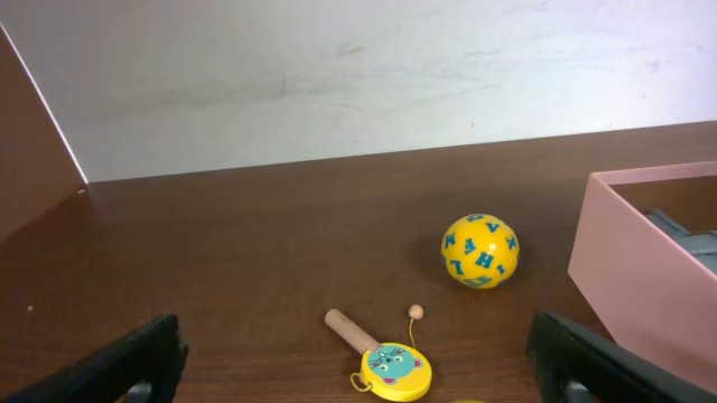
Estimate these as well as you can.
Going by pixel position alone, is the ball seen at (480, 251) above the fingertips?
yes

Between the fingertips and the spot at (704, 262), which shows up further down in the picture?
the fingertips

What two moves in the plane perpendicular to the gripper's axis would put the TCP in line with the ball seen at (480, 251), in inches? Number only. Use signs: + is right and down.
4.1, 4.1

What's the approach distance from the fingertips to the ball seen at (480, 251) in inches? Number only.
7.6

